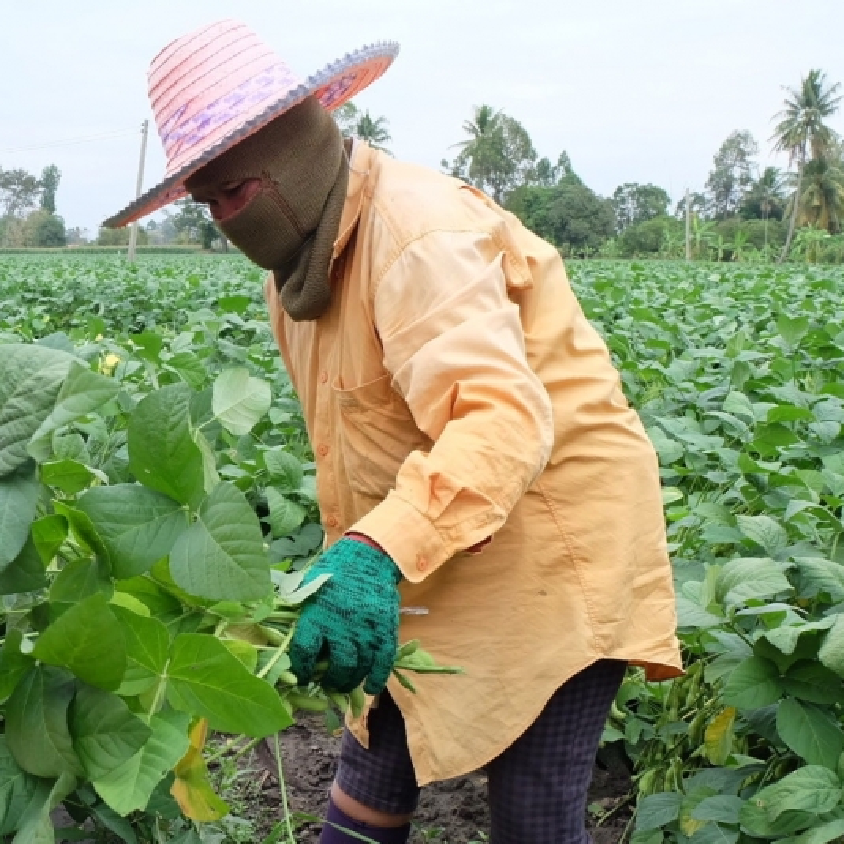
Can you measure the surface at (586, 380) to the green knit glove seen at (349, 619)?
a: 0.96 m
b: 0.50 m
b
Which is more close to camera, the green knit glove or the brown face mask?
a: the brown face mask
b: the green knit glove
b
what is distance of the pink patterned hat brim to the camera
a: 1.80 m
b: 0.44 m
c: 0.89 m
a
